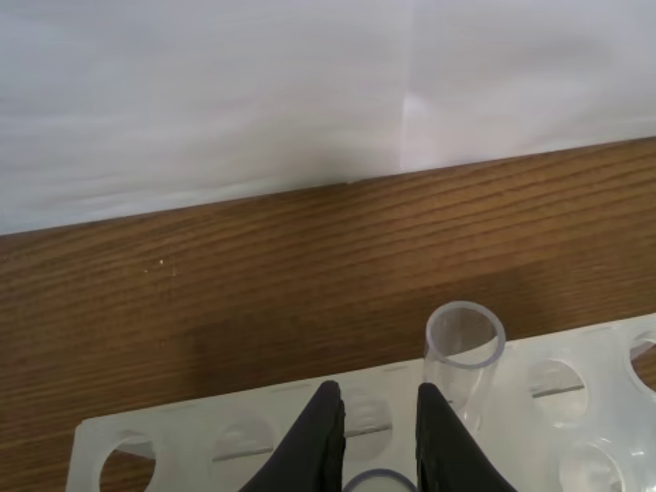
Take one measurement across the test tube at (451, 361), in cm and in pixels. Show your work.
Physical size ≈ 2.0 cm
Edge pixels: (426, 353), (492, 374)
Size in the image = √((492 - 426)² + (374 - 353)²) = 69 px
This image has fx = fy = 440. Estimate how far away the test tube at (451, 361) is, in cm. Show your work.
Depth = focal length × physical size / size in the image = 440 × 2.0 / 69 = 12.8 cm
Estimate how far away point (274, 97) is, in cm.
22.4
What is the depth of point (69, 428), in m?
0.210
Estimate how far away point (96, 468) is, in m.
0.120
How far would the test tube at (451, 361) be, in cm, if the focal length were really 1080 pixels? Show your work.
Depth = focal length × physical size / size in the image = 1080 × 2.0 / 69 = 31.3 cm
